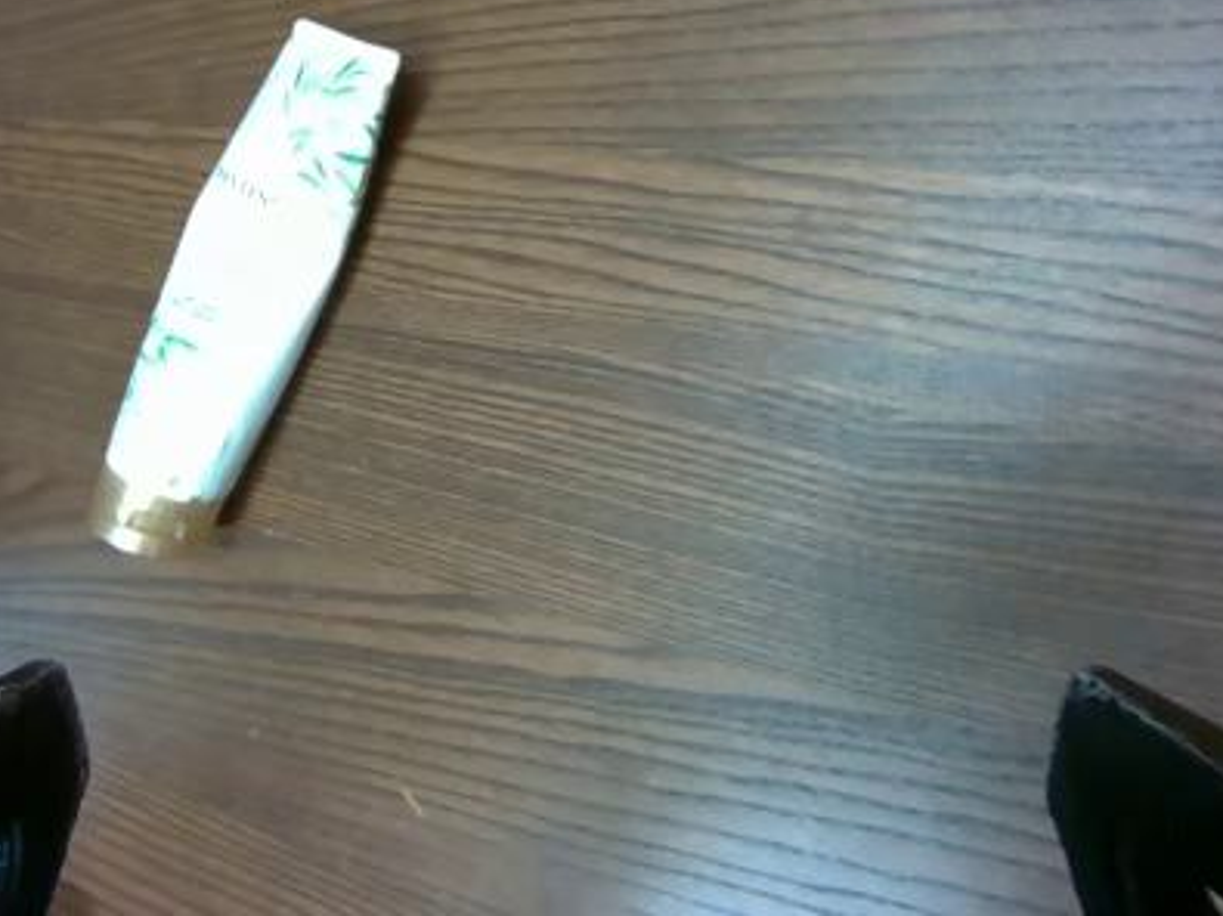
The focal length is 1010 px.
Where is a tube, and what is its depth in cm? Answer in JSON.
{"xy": [270, 224], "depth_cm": 37.2}
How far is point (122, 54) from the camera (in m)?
0.448
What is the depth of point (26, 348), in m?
0.474
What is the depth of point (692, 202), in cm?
33.5
